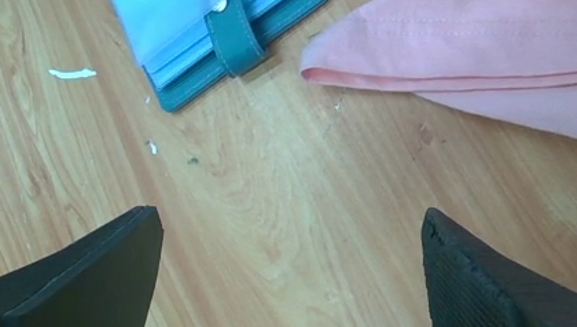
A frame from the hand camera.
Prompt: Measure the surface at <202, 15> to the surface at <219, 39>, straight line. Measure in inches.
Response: 0.6 inches.

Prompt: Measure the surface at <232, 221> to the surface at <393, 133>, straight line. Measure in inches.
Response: 3.5 inches.

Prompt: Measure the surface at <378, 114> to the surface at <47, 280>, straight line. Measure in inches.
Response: 7.5 inches.

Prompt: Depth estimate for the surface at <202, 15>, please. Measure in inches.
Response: 11.2 inches.

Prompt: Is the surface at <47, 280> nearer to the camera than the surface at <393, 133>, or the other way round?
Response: The surface at <47, 280>.

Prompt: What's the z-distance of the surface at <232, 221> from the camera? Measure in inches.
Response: 11.4 inches.

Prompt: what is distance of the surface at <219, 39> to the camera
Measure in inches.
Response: 10.9 inches.

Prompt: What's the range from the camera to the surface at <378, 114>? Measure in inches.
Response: 10.5 inches.

